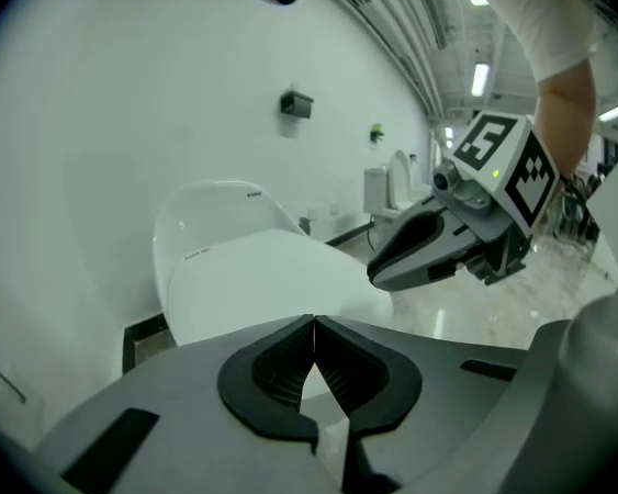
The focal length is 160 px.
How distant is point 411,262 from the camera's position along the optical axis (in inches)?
5.30

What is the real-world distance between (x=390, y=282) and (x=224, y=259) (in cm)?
33.6

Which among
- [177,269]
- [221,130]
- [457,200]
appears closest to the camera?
[457,200]

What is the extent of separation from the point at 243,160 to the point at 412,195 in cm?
138.3

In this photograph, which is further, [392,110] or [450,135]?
[450,135]

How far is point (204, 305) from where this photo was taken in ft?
0.790

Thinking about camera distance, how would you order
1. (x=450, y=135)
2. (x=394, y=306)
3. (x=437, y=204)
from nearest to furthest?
(x=437, y=204) < (x=394, y=306) < (x=450, y=135)

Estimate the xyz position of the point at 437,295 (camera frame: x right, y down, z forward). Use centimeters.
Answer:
(71.0, 28.3, 77.7)

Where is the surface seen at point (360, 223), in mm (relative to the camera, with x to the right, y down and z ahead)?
(562, -254, 1746)

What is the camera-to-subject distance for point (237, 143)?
0.688 metres

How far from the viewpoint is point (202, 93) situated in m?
0.484

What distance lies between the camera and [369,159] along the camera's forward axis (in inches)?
61.63

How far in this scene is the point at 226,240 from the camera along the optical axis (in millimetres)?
436

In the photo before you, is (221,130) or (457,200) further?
(221,130)

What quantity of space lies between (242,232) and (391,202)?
1014 millimetres

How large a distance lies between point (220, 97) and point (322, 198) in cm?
90.6

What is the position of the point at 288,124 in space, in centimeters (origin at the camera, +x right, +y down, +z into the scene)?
(-12.6, -72.6, 83.4)

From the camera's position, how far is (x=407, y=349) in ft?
0.213

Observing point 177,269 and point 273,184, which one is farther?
point 273,184

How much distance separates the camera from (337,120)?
1.092 m

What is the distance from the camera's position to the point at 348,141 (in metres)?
1.253

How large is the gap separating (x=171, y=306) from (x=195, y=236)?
21.5cm

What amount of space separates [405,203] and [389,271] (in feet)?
4.189
